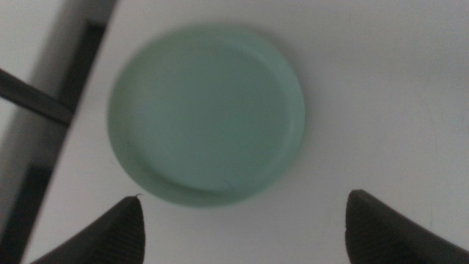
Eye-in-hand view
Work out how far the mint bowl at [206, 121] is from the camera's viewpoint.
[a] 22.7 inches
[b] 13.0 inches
b
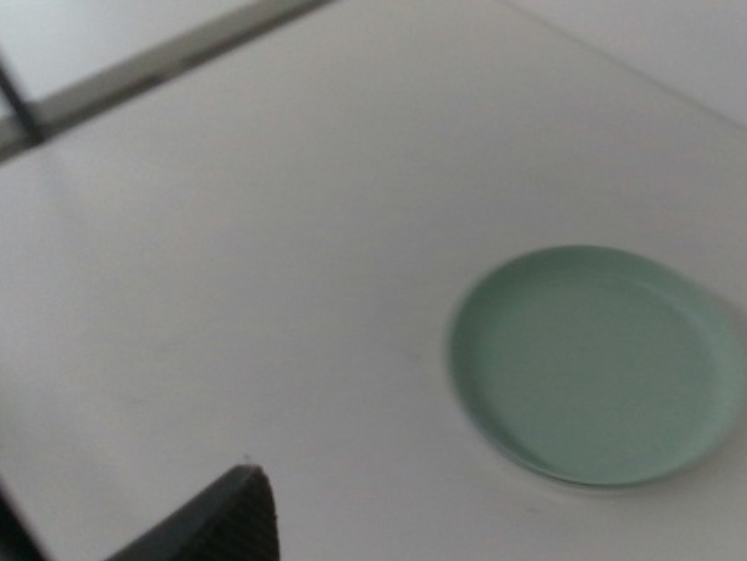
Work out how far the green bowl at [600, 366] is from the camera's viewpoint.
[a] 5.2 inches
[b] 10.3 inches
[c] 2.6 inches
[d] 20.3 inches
d
